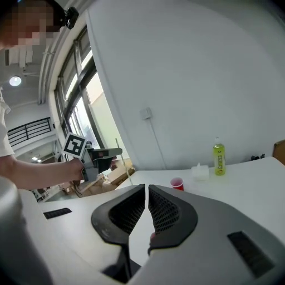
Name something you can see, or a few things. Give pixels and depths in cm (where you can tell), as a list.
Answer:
- cup [176,184]: 38.7 cm
- thin straw [123,162]

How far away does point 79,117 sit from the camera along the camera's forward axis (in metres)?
1.785

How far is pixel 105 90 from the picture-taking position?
765 mm

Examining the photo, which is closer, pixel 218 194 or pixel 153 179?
pixel 218 194

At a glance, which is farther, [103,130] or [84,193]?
[103,130]

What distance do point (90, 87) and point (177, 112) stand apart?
1.752 m

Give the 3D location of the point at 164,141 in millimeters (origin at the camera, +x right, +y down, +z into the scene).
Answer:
(175, -11, 676)

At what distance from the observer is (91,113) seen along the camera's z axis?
1.475 meters

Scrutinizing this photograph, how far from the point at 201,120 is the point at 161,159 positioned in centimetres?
45.9

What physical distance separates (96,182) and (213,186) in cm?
158.1

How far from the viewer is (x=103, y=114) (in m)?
1.328

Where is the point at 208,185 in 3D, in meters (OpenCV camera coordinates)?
(0.328, 0.219, 0.330)

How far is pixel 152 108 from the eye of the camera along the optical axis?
25.14 inches

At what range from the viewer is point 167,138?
2.157 feet

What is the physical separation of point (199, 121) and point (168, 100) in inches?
10.46

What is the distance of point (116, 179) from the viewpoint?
77.7cm

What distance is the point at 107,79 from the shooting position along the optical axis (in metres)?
0.739

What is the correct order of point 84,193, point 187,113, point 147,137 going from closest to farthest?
point 187,113, point 147,137, point 84,193
